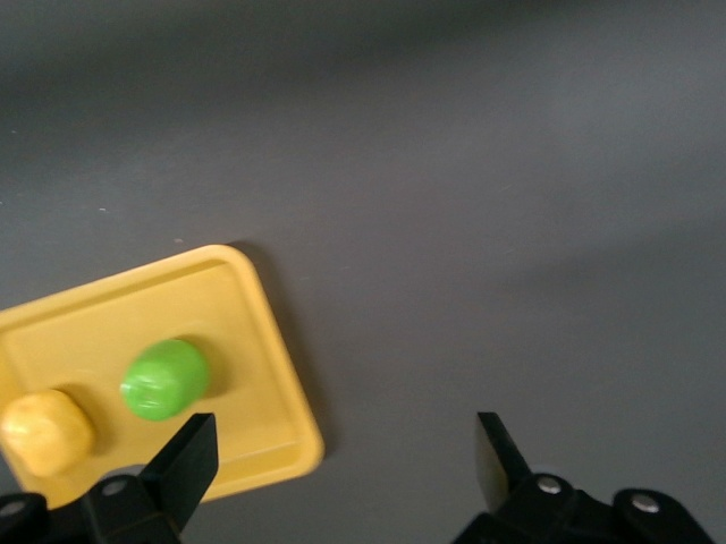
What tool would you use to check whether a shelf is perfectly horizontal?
A spirit level

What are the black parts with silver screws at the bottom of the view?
The gripper's fingers

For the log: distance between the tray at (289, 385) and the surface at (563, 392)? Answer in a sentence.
Between the tray at (289, 385) and the surface at (563, 392), the distance is 29.2 cm.

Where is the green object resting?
The green object is resting on the yellow tray, next to a yellow object.

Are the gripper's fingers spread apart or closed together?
The gripper's fingers are spread wide apart.

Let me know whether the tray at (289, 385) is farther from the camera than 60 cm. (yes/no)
no

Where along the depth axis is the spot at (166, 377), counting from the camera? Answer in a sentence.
The distance between the lens and the spot at (166, 377) is 40.1 cm.

